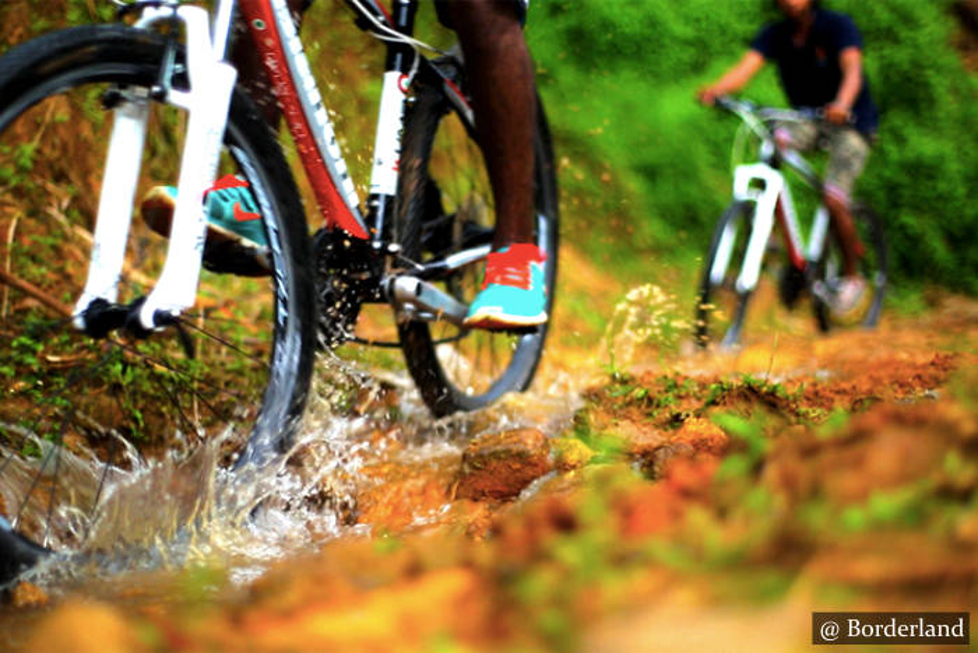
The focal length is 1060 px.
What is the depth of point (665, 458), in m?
2.21
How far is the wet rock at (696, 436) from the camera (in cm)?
249.2
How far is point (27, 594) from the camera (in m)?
1.60
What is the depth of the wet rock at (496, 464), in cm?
247.3
